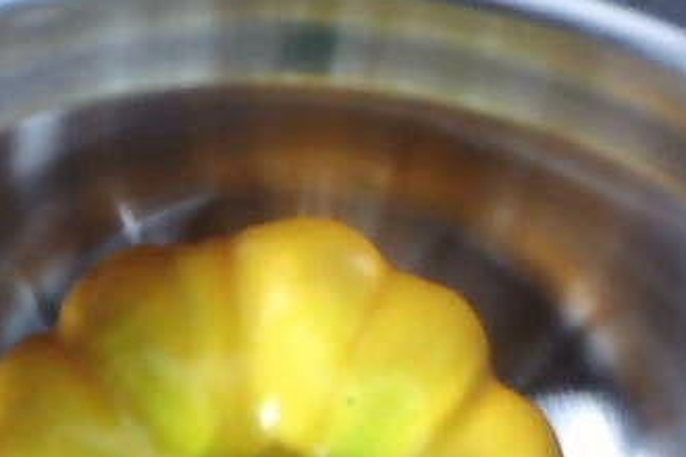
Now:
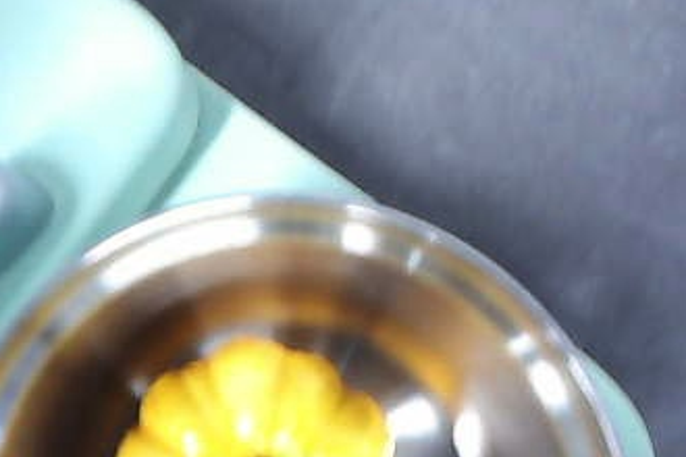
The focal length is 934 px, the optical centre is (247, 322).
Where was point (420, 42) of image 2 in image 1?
out of view
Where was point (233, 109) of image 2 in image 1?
out of view
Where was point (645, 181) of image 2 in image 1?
out of view
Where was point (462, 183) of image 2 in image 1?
out of view
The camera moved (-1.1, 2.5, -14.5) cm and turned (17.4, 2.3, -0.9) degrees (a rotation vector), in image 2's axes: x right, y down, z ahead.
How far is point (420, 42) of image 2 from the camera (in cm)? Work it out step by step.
In image 1: out of view, so can't triangulate
Depth: about 35.8 cm
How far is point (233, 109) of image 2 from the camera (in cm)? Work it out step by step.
In image 1: out of view, so can't triangulate
Depth: about 30.2 cm
